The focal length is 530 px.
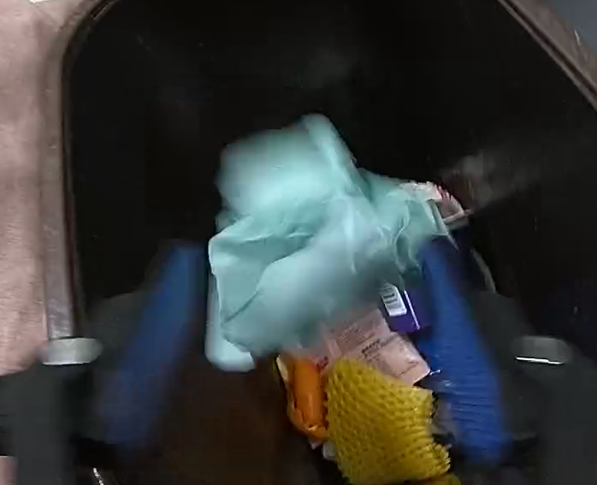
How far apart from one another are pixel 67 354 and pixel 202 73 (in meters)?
0.256

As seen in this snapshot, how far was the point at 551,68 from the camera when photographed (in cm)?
16.9

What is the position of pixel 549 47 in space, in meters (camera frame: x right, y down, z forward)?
(0.092, -0.067, 0.167)

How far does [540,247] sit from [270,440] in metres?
0.204

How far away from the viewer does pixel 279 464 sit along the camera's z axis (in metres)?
0.328

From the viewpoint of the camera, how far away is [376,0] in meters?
0.279

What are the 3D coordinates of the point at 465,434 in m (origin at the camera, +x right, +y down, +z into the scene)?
(0.025, 0.031, 0.074)

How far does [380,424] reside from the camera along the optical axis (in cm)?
32.0

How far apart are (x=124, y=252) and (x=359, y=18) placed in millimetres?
194

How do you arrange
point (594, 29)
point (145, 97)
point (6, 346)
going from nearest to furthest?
point (6, 346), point (145, 97), point (594, 29)

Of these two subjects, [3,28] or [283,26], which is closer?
[3,28]

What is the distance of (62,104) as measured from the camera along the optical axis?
214 mm

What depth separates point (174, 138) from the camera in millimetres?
326

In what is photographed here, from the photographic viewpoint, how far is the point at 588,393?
0.071m

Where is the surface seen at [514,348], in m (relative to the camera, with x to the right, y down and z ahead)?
(0.036, 0.019, 0.083)

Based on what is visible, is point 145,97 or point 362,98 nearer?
point 145,97

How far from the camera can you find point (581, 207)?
0.628 feet

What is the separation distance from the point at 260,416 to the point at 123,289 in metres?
0.163

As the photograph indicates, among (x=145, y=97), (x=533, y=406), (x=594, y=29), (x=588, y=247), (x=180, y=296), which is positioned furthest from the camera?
(x=594, y=29)

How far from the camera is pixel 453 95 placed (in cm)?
27.6

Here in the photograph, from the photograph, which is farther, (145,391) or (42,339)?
(42,339)

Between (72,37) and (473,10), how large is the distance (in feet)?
0.644

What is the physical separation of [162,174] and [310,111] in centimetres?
11.3
